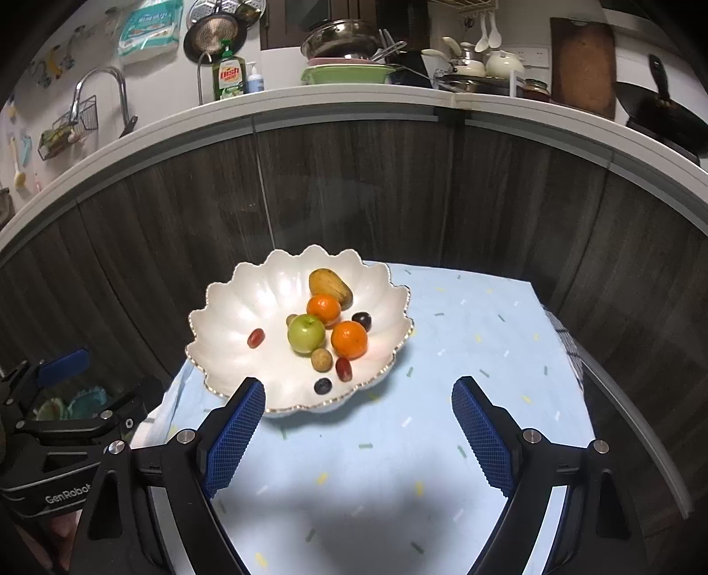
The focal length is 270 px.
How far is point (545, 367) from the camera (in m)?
0.302
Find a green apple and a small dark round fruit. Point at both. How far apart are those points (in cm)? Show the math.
Green apple: at (305, 330), depth ≈ 32.0 cm
Small dark round fruit: at (323, 386), depth ≈ 29.3 cm
Difference in the image plane ≈ 6.4 cm
Depth difference = 32.0 - 29.3 = 2.7 cm
Total distance = sqrt(difference in the image plane^2 + depth difference^2) = sqrt(6.4^2 + 2.7^2) = 6.9 cm
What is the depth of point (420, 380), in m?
0.315
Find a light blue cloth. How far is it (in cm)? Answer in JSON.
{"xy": [372, 486], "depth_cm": 22.1}
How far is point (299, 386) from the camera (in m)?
0.305
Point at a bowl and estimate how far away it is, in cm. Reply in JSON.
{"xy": [261, 294], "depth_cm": 40.9}
